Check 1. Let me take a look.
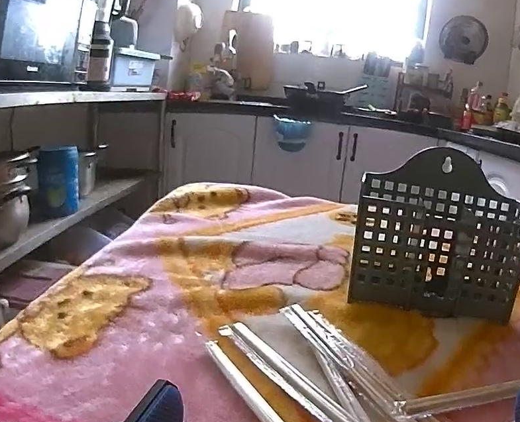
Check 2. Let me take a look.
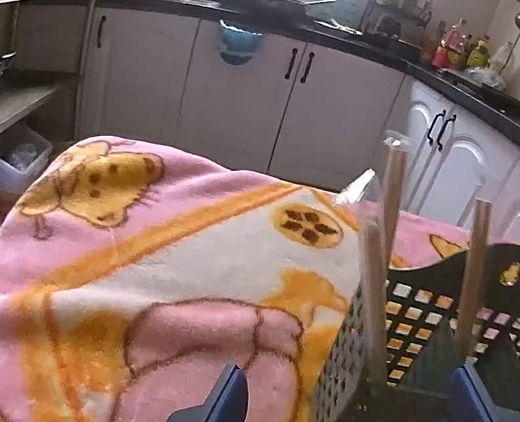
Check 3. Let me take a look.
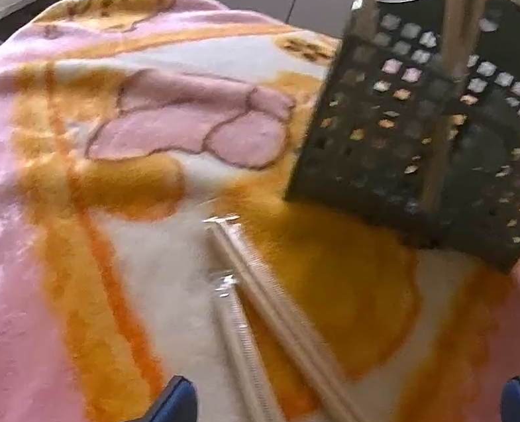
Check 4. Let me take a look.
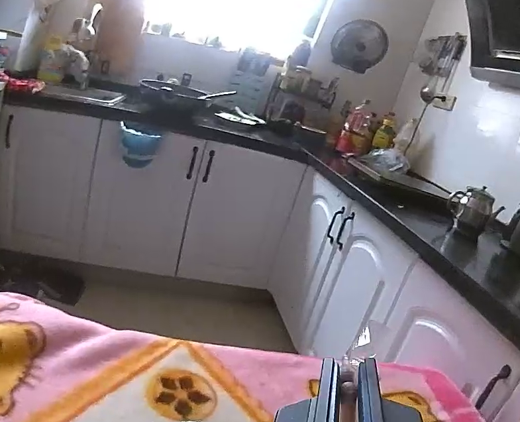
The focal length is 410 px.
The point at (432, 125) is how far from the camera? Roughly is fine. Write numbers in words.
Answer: one hundred seventy-nine centimetres
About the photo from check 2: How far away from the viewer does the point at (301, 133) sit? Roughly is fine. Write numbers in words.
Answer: one hundred sixty-four centimetres
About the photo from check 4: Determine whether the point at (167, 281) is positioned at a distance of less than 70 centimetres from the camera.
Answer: no
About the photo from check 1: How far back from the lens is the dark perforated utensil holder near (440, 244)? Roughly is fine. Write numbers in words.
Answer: thirty-six centimetres
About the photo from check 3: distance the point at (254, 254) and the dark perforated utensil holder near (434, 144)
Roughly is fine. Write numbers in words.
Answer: twelve centimetres
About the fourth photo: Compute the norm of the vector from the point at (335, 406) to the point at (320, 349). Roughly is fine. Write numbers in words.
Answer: one hundred twenty-two centimetres
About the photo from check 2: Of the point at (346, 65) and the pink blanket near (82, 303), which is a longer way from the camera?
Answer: the point at (346, 65)
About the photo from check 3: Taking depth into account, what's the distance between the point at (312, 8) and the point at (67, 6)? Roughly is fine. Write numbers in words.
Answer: one hundred twenty-seven centimetres
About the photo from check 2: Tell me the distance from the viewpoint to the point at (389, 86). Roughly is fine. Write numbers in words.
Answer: one hundred fifty-three centimetres
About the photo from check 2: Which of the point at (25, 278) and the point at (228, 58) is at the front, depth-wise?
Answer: the point at (25, 278)
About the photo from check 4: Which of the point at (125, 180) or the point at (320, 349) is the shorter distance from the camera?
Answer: the point at (320, 349)
